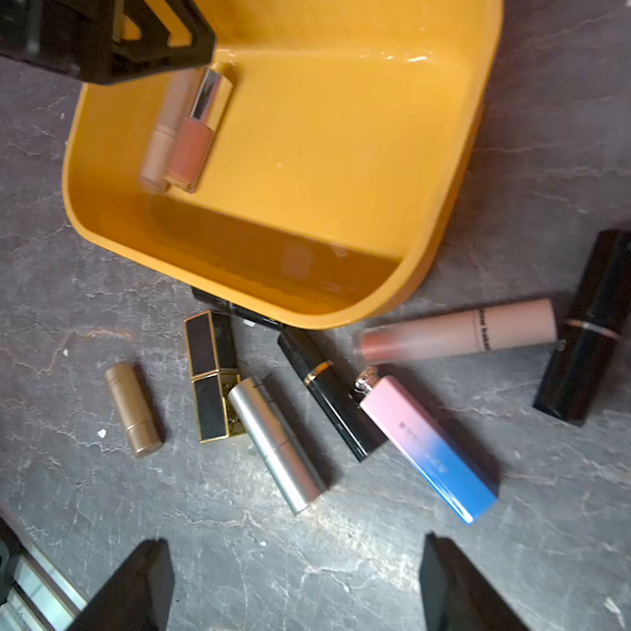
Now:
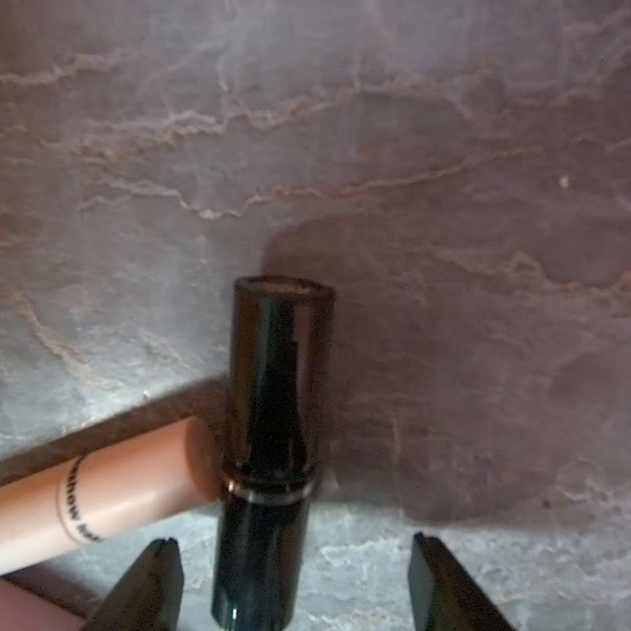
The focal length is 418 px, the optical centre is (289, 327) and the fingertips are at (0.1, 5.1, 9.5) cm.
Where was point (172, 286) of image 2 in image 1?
[551, 242]
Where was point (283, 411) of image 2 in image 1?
[620, 285]
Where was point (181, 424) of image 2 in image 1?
[547, 299]
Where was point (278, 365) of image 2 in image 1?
[623, 260]
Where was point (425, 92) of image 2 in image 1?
out of view
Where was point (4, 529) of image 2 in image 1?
[438, 329]
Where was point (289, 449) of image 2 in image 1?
[618, 306]
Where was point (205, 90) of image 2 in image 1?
[595, 159]
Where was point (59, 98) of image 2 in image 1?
[520, 158]
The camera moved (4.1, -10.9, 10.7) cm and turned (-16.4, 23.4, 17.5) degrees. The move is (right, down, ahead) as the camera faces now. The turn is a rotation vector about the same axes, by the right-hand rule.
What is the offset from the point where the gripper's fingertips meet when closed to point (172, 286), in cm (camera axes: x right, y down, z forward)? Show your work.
In image 1: (551, 242)
Lens distortion: small
Corrected for the turn = (551, 242) rotated by (16.4, -23.4, -17.5) degrees = (319, 78)
Disparity in y = 78 - 286 = -208 px
Pixels from centre = 78 - 327 = -249 px
Depth = (focal length * move down - pixels from centre * move ahead) / disparity = (418 * (-10.9) - (-249) * 10.7) / (-208) = (-4556.2 - (-2664.3)) / (-208) = -1891.9 / (-208) = 9.1 cm
Right of the camera = (x - centre x) * depth / focal length = (172 - 289) * 9.1 / 418 = -2.5 cm
Down from the camera = (y - centre y) * depth / focal length = (286 - 327) * 9.1 / 418 = -0.9 cm
From the fingertips = (right, down, depth) - fingertips = (-2.5, -0.9, 9.1) - (0.1, 5.1, 9.5) = (-2.6, -6.0, -0.4) cm
Is that point where the fingertips would close? no
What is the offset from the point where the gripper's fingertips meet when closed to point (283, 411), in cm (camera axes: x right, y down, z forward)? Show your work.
In image 1: (620, 285)
Lens distortion: small
Corrected for the turn = (620, 285) rotated by (16.4, -23.4, -17.5) degrees = (379, 112)
Disparity in y = 112 - 411 = -299 px
Pixels from centre = 112 - 327 = -215 px
Depth = (focal length * move down - pixels from centre * move ahead) / disparity = (418 * (-10.9) - (-215) * 10.7) / (-299) = (-4556.2 - (-2300.5)) / (-299) = -2255.7 / (-299) = 7.5 cm
Right of the camera = (x - centre x) * depth / focal length = (283 - 289) * 7.5 / 418 = -0.1 cm
Down from the camera = (y - centre y) * depth / focal length = (411 - 327) * 7.5 / 418 = 1.5 cm
From the fingertips = (right, down, depth) - fingertips = (-0.1, 1.5, 7.5) - (0.1, 5.1, 9.5) = (-0.2, -3.6, -2.0) cm
Is that point where the fingertips would close? no
